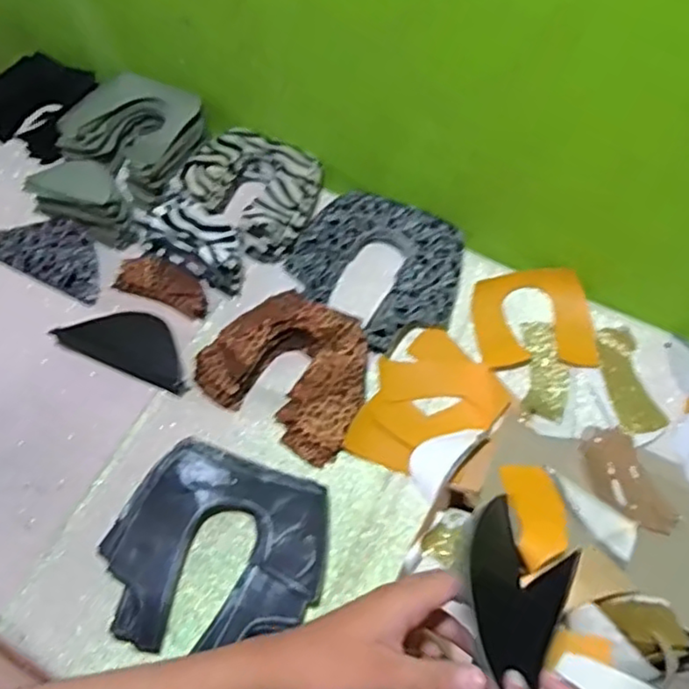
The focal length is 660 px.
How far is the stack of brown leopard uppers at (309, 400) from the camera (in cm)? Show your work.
Opposite edges: (198, 353), (342, 448)
True size ≈ 18.0 cm
Size in the image = √((342 − 198)² + (448 − 353)²) = 173 px
Distance from the camera = focal length × true size / size in the image = 660 × 18.0 / 173 = 68.7 cm
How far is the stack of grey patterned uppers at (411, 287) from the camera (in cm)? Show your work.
Opposite edges: (314, 217), (447, 327)
True size ≈ 19.8 cm
Size in the image = √((447 − 314)² + (327 − 217)²) = 173 px
Distance from the camera = focal length × true size / size in the image = 660 × 19.8 / 173 = 75.5 cm
